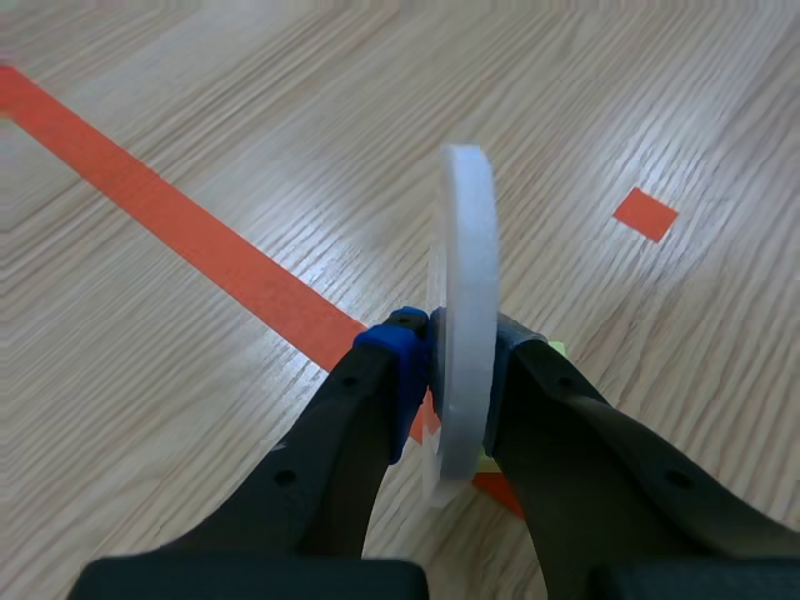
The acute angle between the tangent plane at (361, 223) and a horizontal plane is 0°.
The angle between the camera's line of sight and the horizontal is 62°.
